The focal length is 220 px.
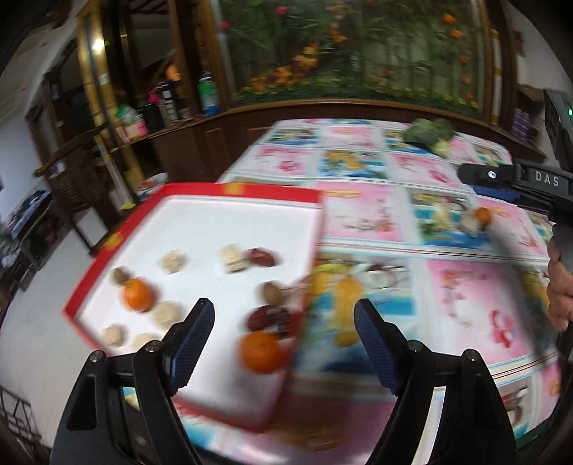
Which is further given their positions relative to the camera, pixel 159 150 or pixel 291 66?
pixel 159 150

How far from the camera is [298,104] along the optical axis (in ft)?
3.624

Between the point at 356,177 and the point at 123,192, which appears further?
the point at 123,192

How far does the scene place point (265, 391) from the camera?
0.436 ft

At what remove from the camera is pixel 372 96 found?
1.025 meters

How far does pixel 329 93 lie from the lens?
108.5cm

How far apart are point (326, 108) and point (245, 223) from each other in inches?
44.92

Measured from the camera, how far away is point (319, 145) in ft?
1.504

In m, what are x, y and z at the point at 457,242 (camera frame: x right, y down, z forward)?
(0.213, 0.000, 0.210)

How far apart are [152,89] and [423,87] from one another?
2020 millimetres

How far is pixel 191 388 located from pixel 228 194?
0.811ft

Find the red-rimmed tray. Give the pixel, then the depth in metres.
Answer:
(247, 193), 0.294 metres

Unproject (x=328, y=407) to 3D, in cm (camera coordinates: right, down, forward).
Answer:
(3.1, 11.7, 12.2)

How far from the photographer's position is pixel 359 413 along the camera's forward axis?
0.114m

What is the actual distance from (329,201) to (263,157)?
201 millimetres

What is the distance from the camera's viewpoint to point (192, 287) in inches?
7.98

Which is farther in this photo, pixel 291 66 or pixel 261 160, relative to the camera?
pixel 291 66

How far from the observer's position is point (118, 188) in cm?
150.3
